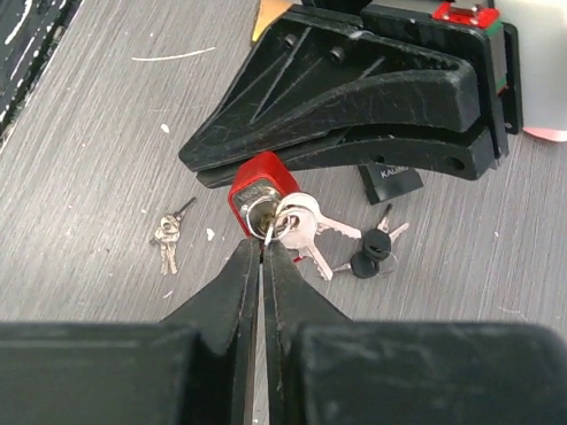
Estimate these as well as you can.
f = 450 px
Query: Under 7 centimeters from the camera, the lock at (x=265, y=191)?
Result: no
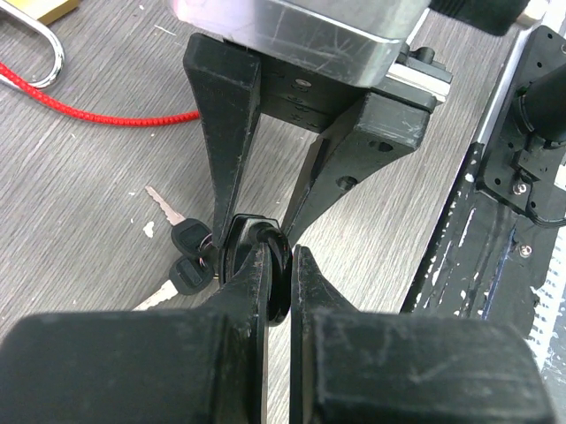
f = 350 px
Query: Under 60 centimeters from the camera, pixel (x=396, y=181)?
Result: yes
